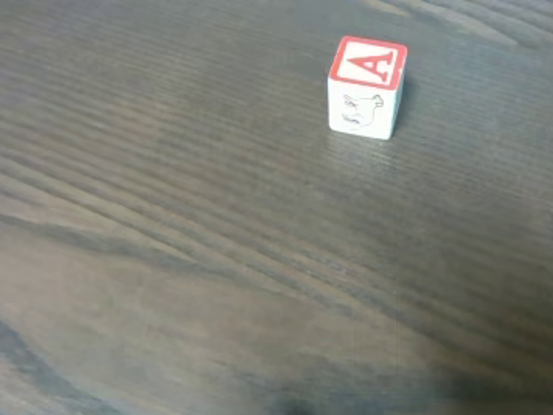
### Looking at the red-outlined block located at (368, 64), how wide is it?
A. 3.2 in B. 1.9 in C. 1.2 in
C

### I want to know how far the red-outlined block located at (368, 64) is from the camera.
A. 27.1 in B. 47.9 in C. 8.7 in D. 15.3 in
C

